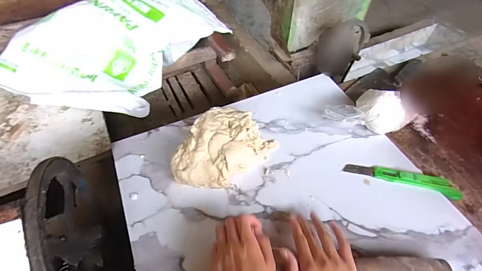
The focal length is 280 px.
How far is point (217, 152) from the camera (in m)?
0.46
